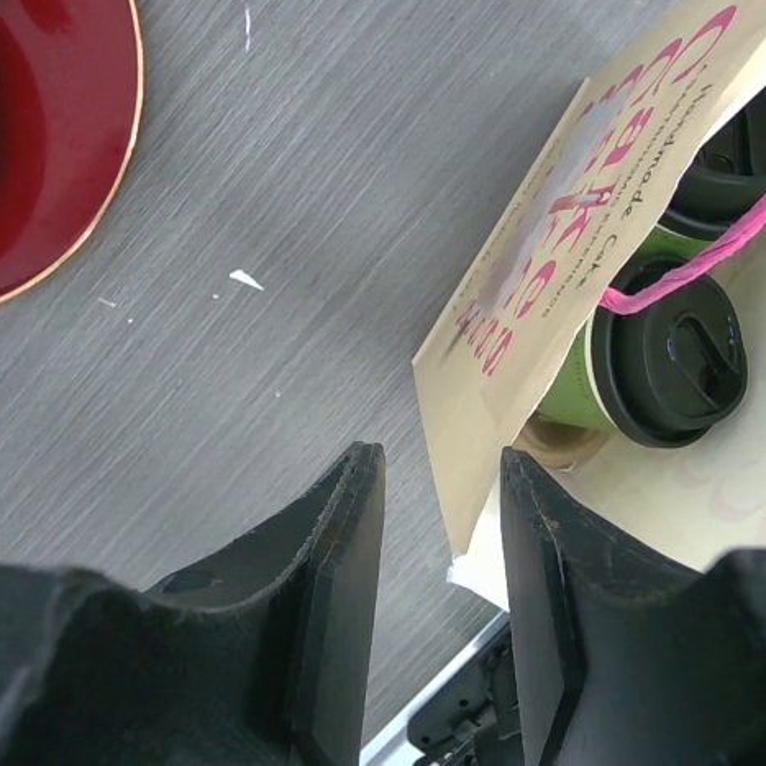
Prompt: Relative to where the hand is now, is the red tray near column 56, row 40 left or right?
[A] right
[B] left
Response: B

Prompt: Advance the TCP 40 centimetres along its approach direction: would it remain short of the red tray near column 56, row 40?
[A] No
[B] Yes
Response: A

